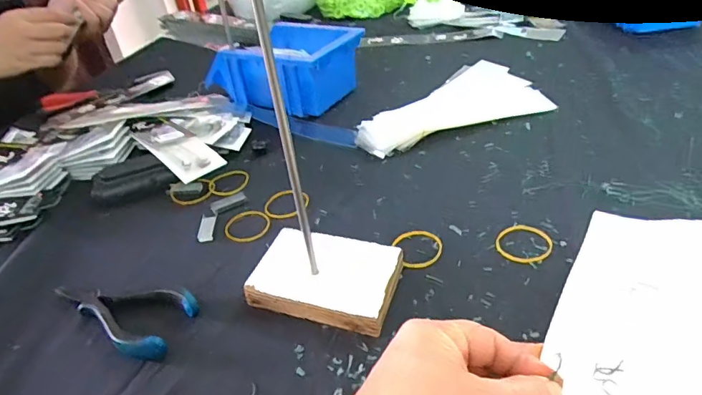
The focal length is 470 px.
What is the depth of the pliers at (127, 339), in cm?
33.6
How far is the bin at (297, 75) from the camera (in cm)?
63.0
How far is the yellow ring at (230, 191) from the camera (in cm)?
48.2
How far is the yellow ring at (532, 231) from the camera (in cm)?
36.8
